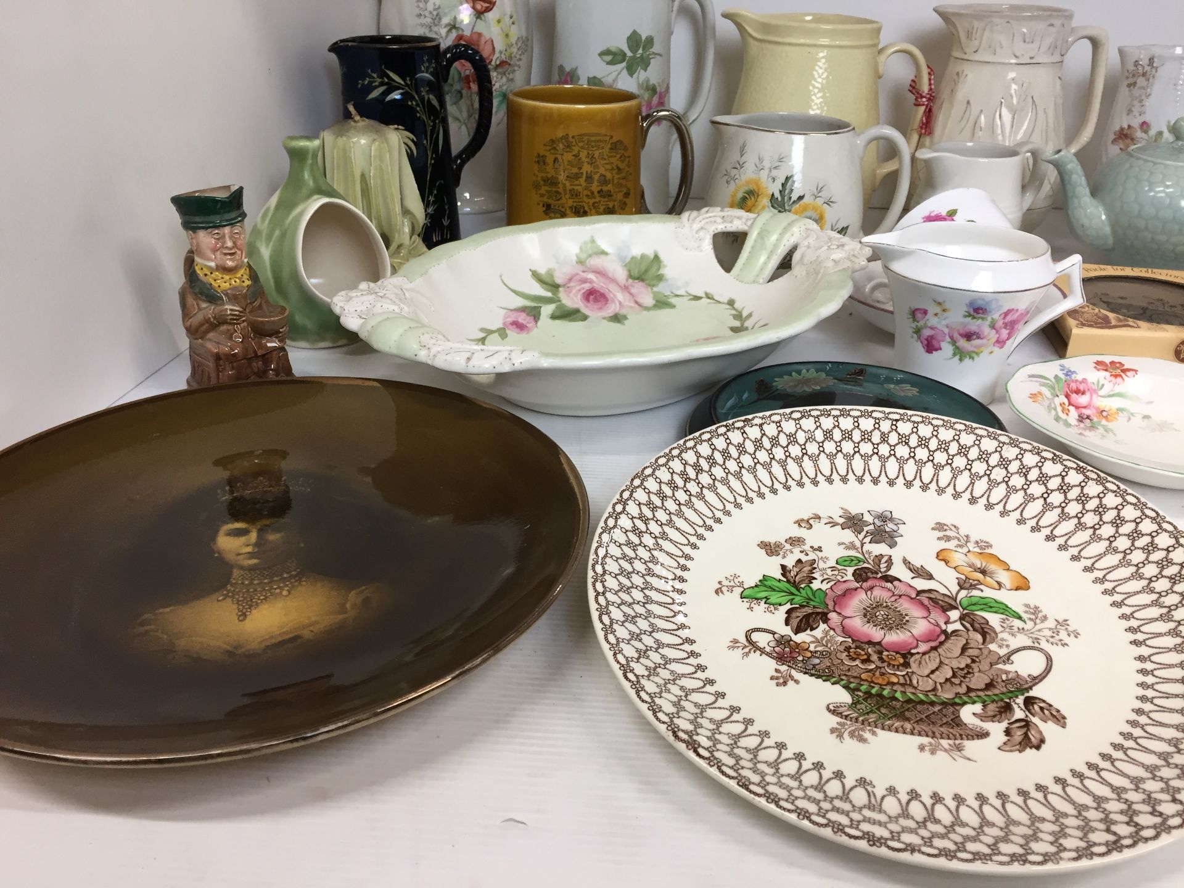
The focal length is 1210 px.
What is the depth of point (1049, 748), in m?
0.467
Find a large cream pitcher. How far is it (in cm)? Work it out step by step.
Location: (821, 71)
Edges: (724, 16), (920, 118)
Span in the image = sqrt((920 - 724)^2 + (118 - 16)^2) = 221 px
Actual span ≈ 15.7 cm
Depth = focal length * actual span / span in the image = 1210 * 15.7 / 221 = 86.0 cm
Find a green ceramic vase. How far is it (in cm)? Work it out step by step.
Location: (312, 248)
Edges: (298, 136), (325, 347)
Span in the image = sqrt((325 - 298)^2 + (347 - 136)^2) = 213 px
Actual span ≈ 12.8 cm
Depth = focal length * actual span / span in the image = 1210 * 12.8 / 213 = 72.7 cm
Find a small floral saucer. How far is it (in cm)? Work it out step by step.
Location: (836, 392)
Edges: (713, 392), (1002, 423)
Span in the image = sqrt((1002 - 713)^2 + (423 - 392)^2) = 291 px
Actual span ≈ 16.3 cm
Depth = focal length * actual span / span in the image = 1210 * 16.3 / 291 = 67.8 cm
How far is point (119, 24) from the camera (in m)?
0.661
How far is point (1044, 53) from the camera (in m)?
0.862
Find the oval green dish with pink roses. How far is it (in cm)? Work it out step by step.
Location: (607, 308)
Edges: (347, 327), (849, 284)
Span in the image = sqrt((849 - 347)^2 + (327 - 284)^2) = 504 px
Actual span ≈ 29.8 cm
Depth = focal length * actual span / span in the image = 1210 * 29.8 / 504 = 71.5 cm
